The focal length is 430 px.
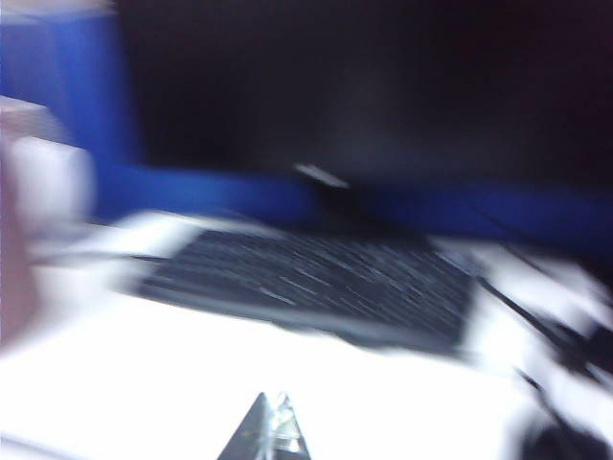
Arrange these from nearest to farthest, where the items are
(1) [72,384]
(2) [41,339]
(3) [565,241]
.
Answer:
(1) [72,384] < (2) [41,339] < (3) [565,241]

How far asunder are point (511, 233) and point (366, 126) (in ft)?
0.897

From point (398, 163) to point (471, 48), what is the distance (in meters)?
0.132

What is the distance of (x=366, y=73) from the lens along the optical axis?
0.453 metres

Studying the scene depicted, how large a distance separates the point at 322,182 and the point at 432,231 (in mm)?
188

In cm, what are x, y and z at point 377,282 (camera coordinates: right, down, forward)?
(7.4, 6.0, 49.1)

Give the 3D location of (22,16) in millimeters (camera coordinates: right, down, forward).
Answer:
(-514, -376, 769)

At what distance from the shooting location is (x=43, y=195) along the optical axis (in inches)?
27.13

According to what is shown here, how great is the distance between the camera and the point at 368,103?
0.466 metres

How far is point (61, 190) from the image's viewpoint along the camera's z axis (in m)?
0.733

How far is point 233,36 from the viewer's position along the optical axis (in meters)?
0.494

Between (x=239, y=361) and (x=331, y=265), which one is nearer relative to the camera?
(x=239, y=361)

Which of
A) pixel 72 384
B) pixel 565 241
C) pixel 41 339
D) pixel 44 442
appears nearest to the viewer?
pixel 44 442

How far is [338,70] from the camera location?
46.3 cm

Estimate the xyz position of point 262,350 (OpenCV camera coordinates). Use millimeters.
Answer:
(-50, 123, 442)

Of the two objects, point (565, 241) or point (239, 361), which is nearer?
point (239, 361)

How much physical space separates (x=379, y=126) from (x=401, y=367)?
24.9cm

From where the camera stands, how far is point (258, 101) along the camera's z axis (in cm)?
51.4

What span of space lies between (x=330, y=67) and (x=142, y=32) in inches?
9.77

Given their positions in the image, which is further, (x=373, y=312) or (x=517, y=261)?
(x=517, y=261)

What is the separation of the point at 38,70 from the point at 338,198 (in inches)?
25.19

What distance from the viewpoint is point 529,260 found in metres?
0.553

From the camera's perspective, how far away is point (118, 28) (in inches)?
21.52
